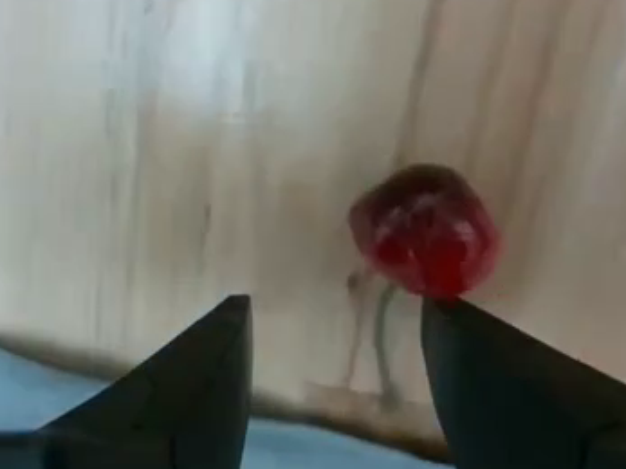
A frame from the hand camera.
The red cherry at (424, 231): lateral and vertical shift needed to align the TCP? right: 14 millimeters, then up: 19 millimeters
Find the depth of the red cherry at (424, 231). approximately 99 millimeters
